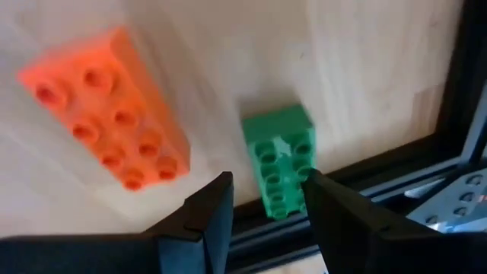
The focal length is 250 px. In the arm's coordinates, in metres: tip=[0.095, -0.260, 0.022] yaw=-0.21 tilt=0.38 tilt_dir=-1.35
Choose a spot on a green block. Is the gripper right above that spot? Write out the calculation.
Green block: pixel (281, 155)
Where the gripper would land: (264, 167)
Error right in the image: about 0.007 m
Error up in the image: about 0.007 m
Image right, in the arm's axes = (cos(yaw), sin(yaw)) = (cos(-0.21), sin(-0.21)) = (0.978, -0.208)
Image up, in the arm's axes = (-sin(yaw), cos(yaw)) = (0.208, 0.978)
Move = error right * image right + error up * image up = 0.007 * (0.978, -0.208) + 0.007 * (0.208, 0.978) = (0.008, 0.005) m
New position = tip + move = (0.095, -0.260) + (0.008, 0.005) = (0.103, -0.255) m
Distance to move = sqrt(0.008^2 + 0.005^2) = 0.009 m
Lined up (within 0.02 m)? 0.009 < 0.02, so yes
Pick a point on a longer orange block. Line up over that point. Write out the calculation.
Longer orange block: pixel (106, 106)
Where the gripper would land: (264, 167)
Error right in the image: about -0.057 m
Error up in the image: about 0.039 m
Image right, in the arm's axes = (cos(yaw), sin(yaw)) = (cos(-0.21), sin(-0.21)) = (0.978, -0.208)
Image up, in the arm's axes = (-sin(yaw), cos(yaw)) = (0.208, 0.978)
Move = error right * image right + error up * image up = -0.057 * (0.978, -0.208) + 0.039 * (0.208, 0.978) = (-0.048, 0.050) m
New position = tip + move = (0.095, -0.260) + (-0.048, 0.050) = (0.047, -0.210) m
Distance to move = sqrt((-0.048)^2 + 0.050^2) = 0.069 m
Already lined up (within 0.02 m)? 0.069 >= 0.02, so no
